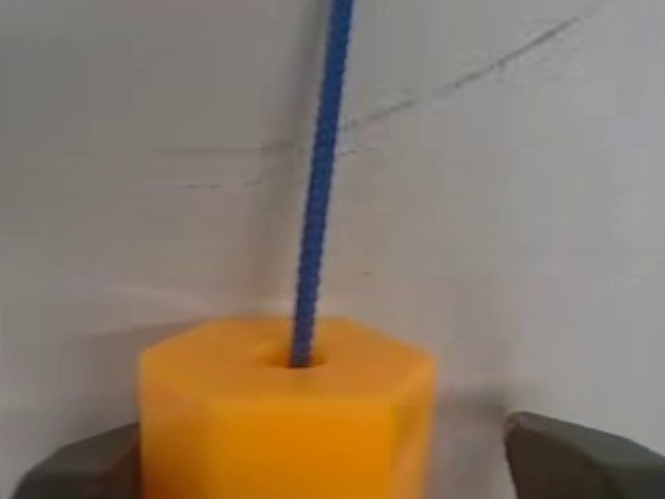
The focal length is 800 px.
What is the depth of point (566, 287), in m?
0.101
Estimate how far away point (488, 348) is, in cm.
10.3
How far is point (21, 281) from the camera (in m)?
0.098
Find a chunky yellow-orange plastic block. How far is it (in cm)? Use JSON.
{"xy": [286, 475], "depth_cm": 7.7}
